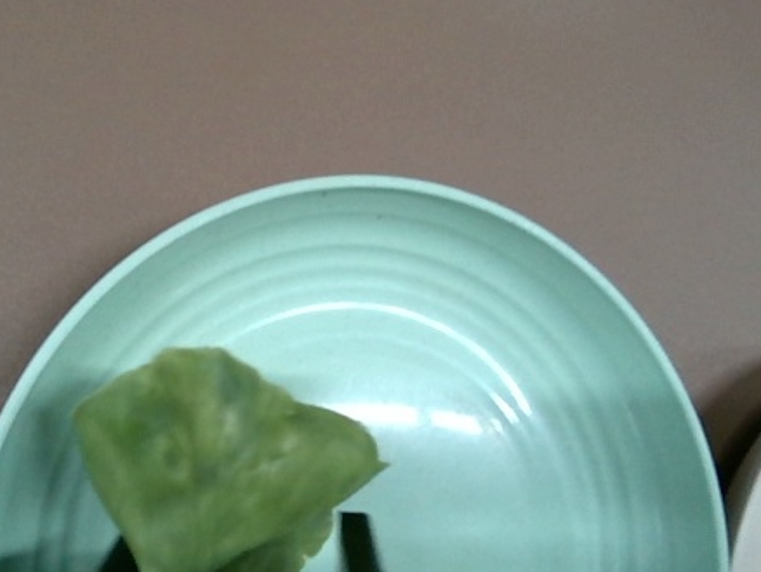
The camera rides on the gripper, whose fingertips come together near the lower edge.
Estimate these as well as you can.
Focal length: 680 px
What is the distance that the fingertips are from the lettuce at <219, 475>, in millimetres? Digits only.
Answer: 45
